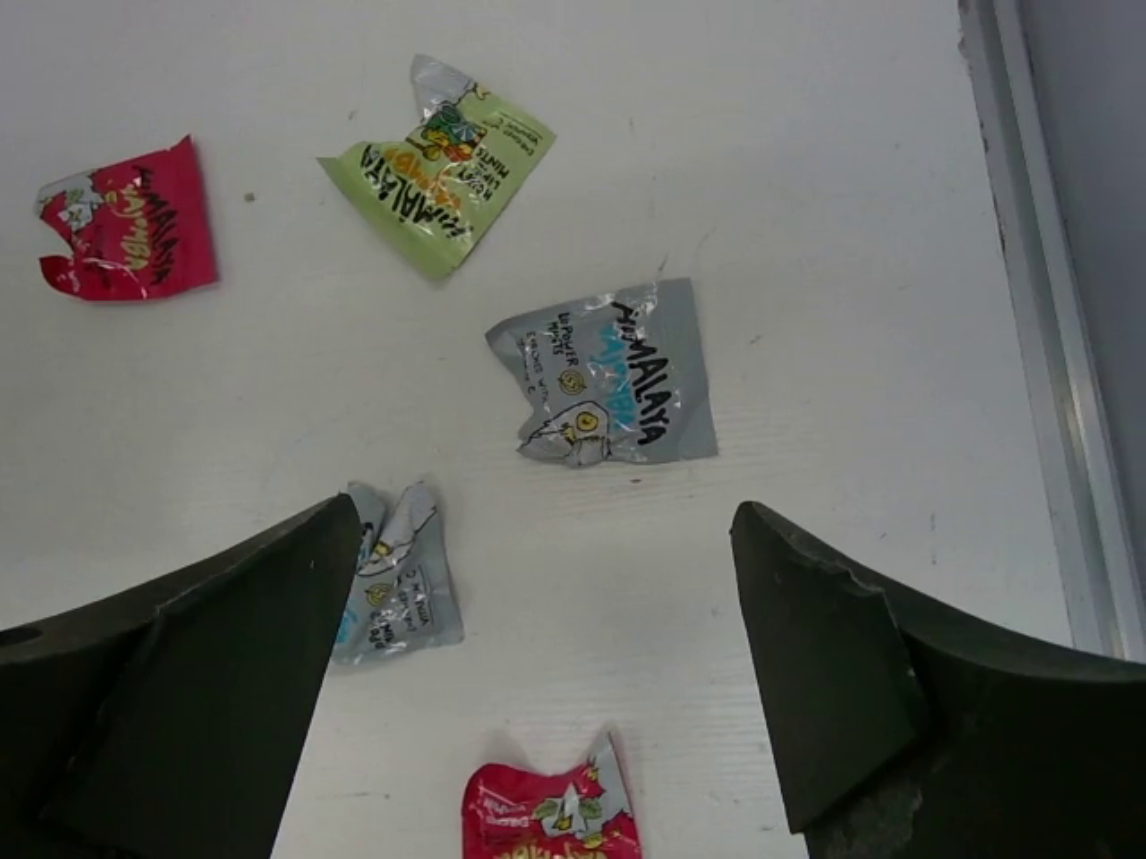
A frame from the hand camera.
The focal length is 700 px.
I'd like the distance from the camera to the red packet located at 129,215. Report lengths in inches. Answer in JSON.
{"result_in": 15.5}
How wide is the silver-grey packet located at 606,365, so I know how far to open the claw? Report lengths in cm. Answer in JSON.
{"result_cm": 9.0}
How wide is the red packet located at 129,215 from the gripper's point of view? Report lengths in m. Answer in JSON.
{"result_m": 0.092}
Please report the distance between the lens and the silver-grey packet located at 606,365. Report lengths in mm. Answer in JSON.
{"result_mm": 350}
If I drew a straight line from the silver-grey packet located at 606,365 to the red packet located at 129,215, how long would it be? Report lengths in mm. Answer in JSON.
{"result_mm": 287}
